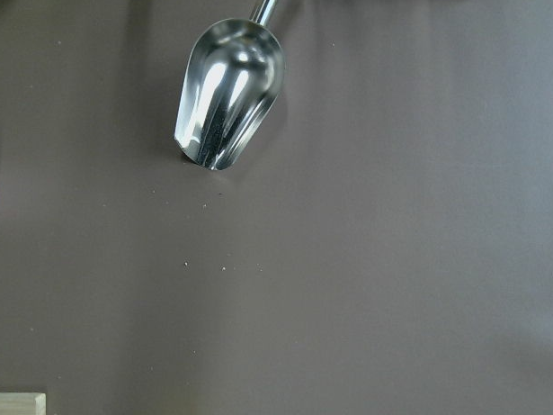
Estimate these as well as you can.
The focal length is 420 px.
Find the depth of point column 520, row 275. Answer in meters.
Estimated at 0.412 meters.
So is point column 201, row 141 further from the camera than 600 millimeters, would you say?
no
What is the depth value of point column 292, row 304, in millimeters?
I'd estimate 419 millimeters.
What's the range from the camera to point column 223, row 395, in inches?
It's roughly 16.2 inches from the lens.
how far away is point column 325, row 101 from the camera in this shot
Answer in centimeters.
That's 43.8 centimeters.
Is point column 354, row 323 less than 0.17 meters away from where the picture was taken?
no
